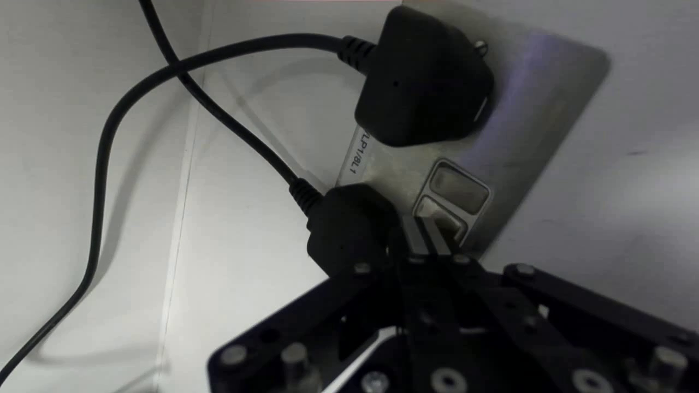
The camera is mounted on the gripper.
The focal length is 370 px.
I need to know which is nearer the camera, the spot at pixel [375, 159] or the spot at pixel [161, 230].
spot at pixel [375, 159]
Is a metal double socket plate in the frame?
yep
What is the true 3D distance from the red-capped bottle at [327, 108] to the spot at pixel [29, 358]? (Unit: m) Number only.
not in frame
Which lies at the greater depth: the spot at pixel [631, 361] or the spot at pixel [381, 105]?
spot at pixel [381, 105]
